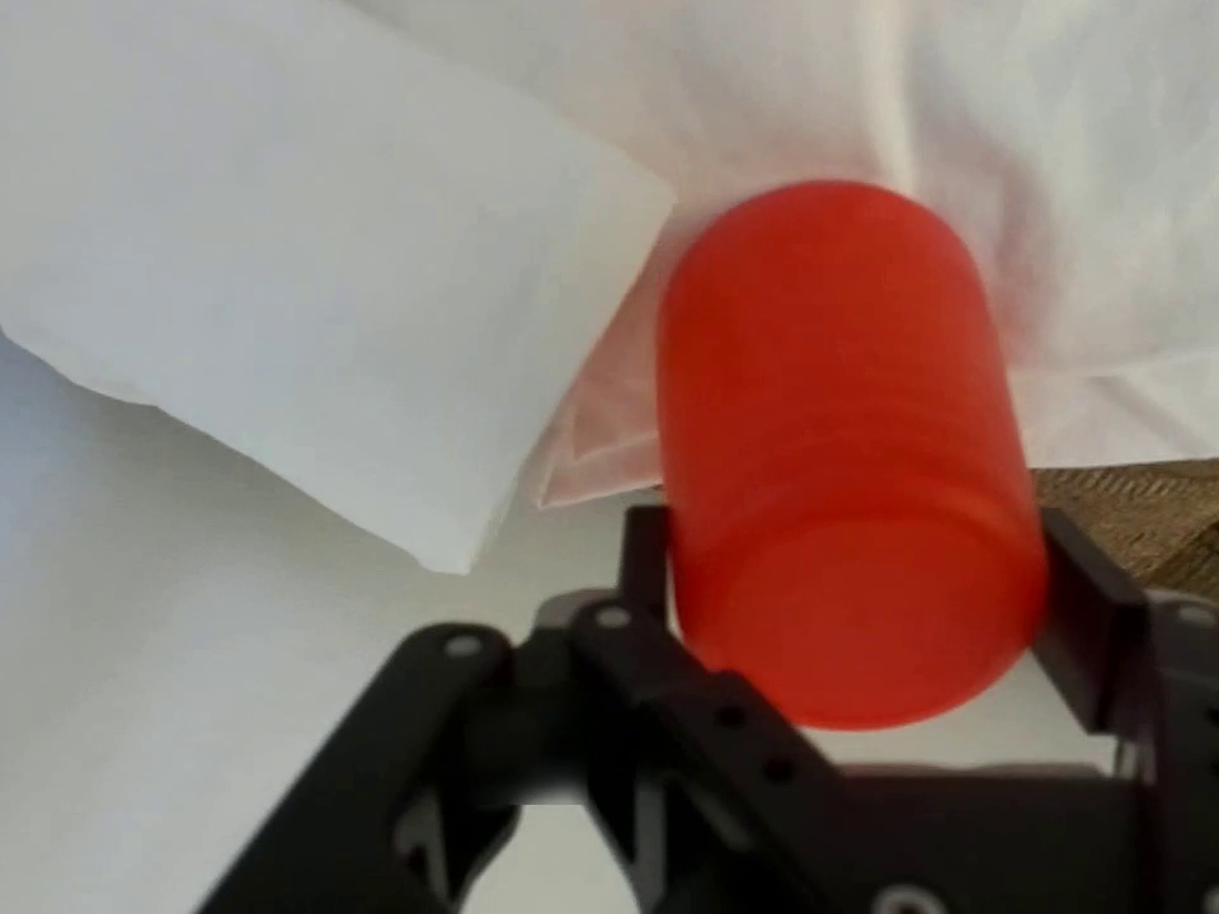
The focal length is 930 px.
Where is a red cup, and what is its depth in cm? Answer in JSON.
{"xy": [848, 486], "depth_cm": 14.1}
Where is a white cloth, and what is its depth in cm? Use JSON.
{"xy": [301, 239], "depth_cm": 16.5}
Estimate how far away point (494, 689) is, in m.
0.110
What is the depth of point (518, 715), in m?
0.113
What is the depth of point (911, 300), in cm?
16.9
